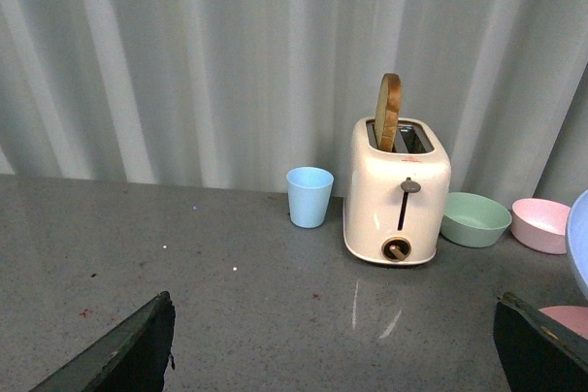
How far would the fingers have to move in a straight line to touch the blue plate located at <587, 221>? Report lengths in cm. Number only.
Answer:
34.0
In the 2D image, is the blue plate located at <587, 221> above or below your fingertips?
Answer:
above
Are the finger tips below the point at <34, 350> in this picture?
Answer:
no
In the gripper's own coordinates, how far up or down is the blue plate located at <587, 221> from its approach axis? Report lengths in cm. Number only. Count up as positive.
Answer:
-9.6
